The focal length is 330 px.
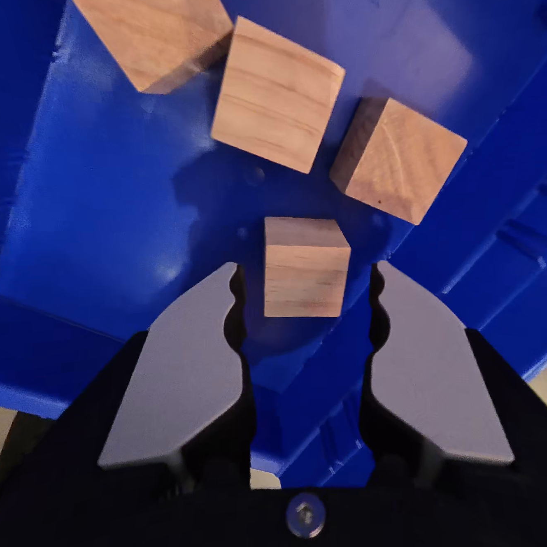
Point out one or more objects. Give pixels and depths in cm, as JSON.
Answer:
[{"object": "blue bin", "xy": [86, 231], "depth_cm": 18.3}]

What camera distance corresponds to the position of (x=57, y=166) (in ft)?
0.553

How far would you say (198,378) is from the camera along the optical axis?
8.0cm

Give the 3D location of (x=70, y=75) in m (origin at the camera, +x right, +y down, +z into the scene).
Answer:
(-0.082, -0.082, 0.152)

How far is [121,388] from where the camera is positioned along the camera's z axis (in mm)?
79

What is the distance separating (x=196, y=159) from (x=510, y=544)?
6.72 inches

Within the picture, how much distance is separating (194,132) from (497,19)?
0.477 feet

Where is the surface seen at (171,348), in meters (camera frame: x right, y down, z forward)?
(-0.026, 0.020, 0.089)

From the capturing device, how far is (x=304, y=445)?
19.3cm

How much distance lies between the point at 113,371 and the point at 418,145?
12.9 cm

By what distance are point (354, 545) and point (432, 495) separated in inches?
0.58

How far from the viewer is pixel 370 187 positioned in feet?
0.441

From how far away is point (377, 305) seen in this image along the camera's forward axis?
99 millimetres

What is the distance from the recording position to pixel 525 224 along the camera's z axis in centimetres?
12.4

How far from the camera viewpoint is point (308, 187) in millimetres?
174
